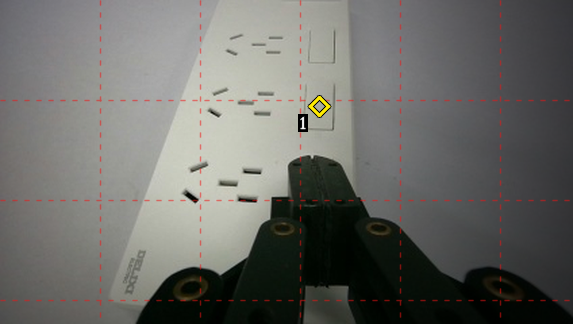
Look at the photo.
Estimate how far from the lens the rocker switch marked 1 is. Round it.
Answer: 14 centimeters
